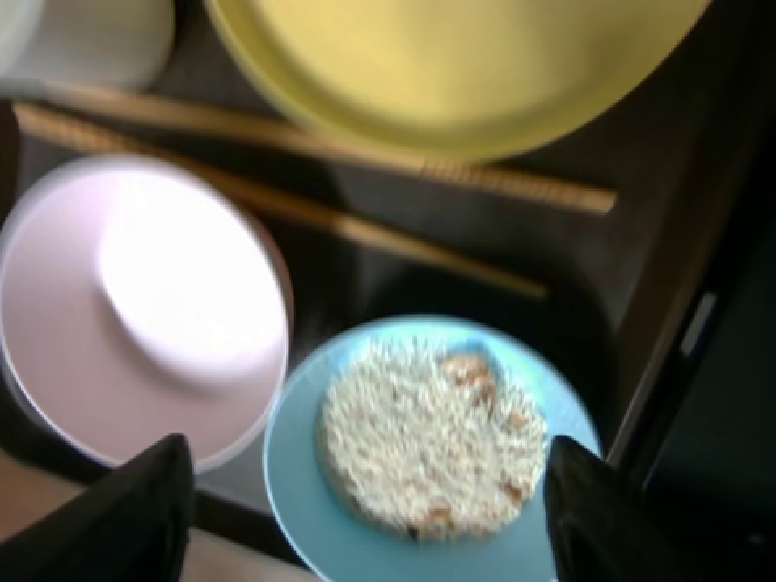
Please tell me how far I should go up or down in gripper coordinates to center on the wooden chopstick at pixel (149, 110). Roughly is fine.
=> Up by 5 cm.
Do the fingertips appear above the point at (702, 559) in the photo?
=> Yes.
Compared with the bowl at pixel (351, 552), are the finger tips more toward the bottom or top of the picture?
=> Top.
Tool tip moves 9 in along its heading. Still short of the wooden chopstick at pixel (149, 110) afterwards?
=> No.
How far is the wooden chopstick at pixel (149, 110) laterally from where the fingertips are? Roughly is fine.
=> Left by 9 cm.
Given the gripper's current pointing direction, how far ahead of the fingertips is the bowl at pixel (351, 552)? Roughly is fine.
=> 8 cm.
